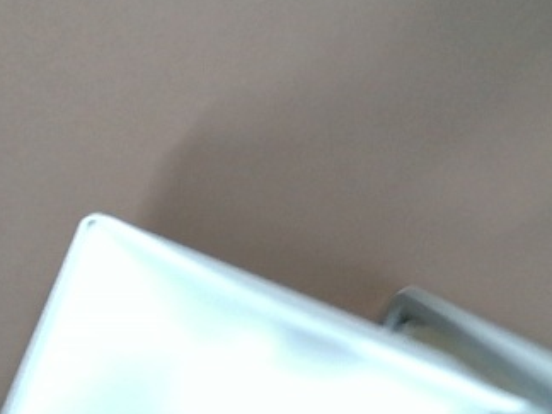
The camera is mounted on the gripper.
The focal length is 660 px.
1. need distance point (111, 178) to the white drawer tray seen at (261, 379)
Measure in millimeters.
130 millimeters
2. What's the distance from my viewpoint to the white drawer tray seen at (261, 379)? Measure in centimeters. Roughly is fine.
34 centimeters
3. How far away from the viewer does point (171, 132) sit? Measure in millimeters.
343 millimeters
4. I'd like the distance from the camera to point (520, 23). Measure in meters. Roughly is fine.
0.37 meters
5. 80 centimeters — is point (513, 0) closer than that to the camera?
Yes
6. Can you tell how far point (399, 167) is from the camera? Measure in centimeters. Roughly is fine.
37 centimeters
